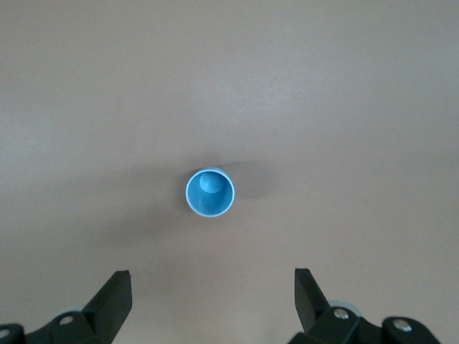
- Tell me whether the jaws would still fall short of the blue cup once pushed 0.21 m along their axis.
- Yes.
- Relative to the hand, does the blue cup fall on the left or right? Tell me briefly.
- Left for the blue cup.
